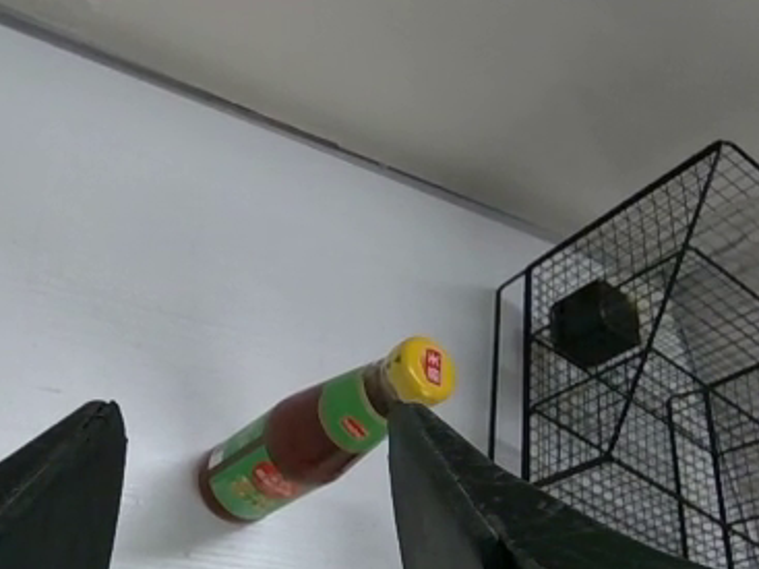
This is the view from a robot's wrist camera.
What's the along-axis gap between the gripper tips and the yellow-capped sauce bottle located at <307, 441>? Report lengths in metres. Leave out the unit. 0.135
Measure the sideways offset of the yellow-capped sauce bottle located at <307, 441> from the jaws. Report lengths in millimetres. right 17
